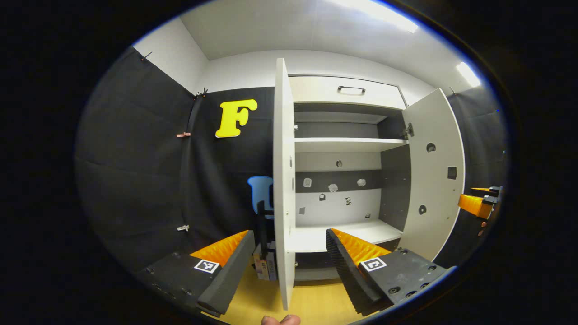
- camera to the surface at <349, 81> distance pls
- About 48.2 centimeters
- How far is the surface at <351, 81> located from the surface at <228, 112>?
- About 81.9 centimeters
- Distance of the surface at <301, 257> from the lens?
- About 58.3 centimeters
